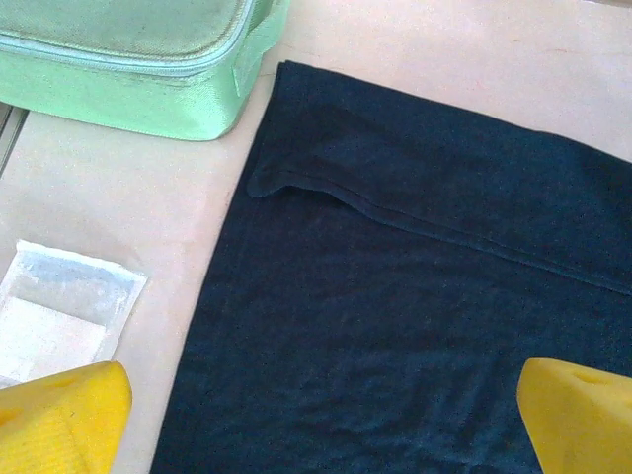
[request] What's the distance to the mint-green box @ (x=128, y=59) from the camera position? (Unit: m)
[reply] ~0.239 metres.
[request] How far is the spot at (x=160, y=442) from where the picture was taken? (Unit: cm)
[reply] ~25.9 centimetres.
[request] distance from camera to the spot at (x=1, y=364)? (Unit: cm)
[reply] ~26.4 centimetres.
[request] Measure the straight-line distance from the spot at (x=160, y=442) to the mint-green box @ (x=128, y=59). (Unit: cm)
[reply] ~25.0 centimetres.
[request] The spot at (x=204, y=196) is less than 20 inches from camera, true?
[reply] Yep.
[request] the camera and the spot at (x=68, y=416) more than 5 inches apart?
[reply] Nope.
